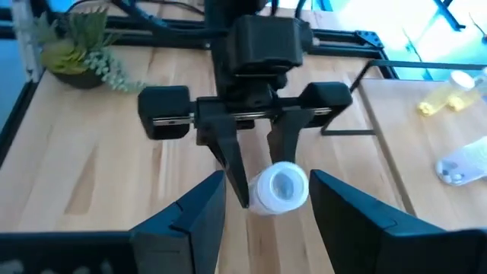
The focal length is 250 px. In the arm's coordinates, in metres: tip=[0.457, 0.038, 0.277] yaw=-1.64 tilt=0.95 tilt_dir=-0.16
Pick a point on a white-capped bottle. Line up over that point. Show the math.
White-capped bottle: at (279, 186)
Going straight down, the gripper lands at: (230, 261)
Offset right in the image ≈ 0.017 m
Offset up in the image ≈ 0.019 m
Image right, in the arm's axes = (cos(yaw), sin(yaw)) = (cos(-1.64), sin(-1.64)) = (-0.069, -0.998)
Image up, in the arm's axes = (-sin(yaw), cos(yaw)) = (0.998, -0.069)
Move = offset right × image right + offset up × image up = 0.017 × (-0.069, -0.998) + 0.019 × (0.998, -0.069) = (0.018, -0.018) m
Goal = tip + move = (0.457, 0.038) + (0.018, -0.018) = (0.475, 0.020) m
Distance to move = √(0.018² + (-0.018)²) = 0.025 m
Already lined up (within 0.02 m)? 0.025 ≥ 0.02, so no
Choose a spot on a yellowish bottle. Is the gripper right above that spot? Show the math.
Yellowish bottle: at (460, 83)
Going straight down, the gripper lands at: (230, 261)
Offset right in the image ≈ 0.248 m
Offset up in the image ≈ 0.168 m
Image right, in the arm's axes = (cos(yaw), sin(yaw)) = (cos(-1.64), sin(-1.64)) = (-0.069, -0.998)
Image up, in the arm's axes = (-sin(yaw), cos(yaw)) = (0.998, -0.069)
Move = offset right × image right + offset up × image up = 0.248 × (-0.069, -0.998) + 0.168 × (0.998, -0.069) = (0.151, -0.259) m
Goal = tip + move = (0.457, 0.038) + (0.151, -0.259) = (0.608, -0.221) m
Distance to move = √(0.151² + (-0.259)²) = 0.300 m
Lined up (within 0.02 m)? 0.300 ≥ 0.02, so no
